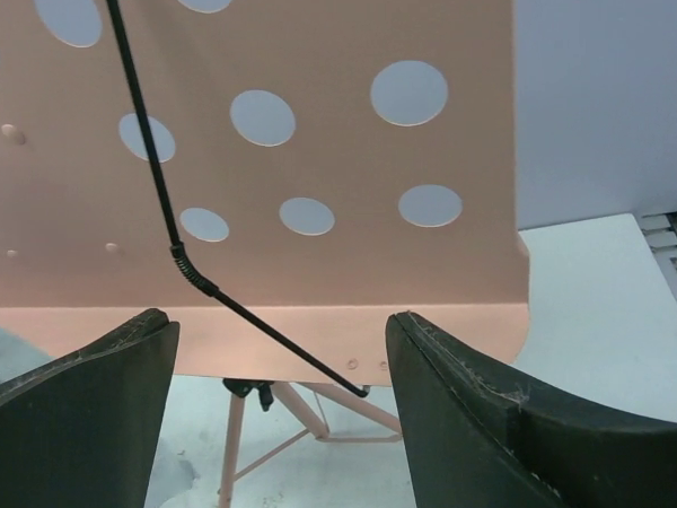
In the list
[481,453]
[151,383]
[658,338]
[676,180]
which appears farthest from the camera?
[676,180]

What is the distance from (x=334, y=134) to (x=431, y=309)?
0.09m

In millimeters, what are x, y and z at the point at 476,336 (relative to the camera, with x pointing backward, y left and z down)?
(-195, -53, 32)

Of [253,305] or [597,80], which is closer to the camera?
[253,305]

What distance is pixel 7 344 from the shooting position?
0.16 meters

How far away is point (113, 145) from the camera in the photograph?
0.16m

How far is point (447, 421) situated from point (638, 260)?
68.6 centimetres

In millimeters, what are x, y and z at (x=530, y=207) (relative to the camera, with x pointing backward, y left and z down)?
(-707, -264, -65)

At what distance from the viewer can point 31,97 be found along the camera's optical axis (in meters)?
0.15

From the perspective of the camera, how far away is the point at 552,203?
2.305 ft

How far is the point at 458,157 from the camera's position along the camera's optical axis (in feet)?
0.48

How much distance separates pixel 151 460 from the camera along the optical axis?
0.387ft

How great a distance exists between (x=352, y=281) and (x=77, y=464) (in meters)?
0.14

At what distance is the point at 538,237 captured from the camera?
0.73m

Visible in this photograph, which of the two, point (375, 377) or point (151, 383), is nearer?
point (151, 383)

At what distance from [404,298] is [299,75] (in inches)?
4.21

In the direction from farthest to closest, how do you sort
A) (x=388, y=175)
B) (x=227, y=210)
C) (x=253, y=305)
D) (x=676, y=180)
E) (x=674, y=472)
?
1. (x=676, y=180)
2. (x=253, y=305)
3. (x=227, y=210)
4. (x=388, y=175)
5. (x=674, y=472)

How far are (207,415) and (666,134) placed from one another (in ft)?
2.24

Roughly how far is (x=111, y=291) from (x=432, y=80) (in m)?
0.19

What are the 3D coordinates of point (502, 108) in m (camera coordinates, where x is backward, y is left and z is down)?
(-0.131, -0.042, -0.037)

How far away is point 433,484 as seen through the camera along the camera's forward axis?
105mm

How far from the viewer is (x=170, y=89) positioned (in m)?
0.14

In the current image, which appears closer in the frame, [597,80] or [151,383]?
[151,383]
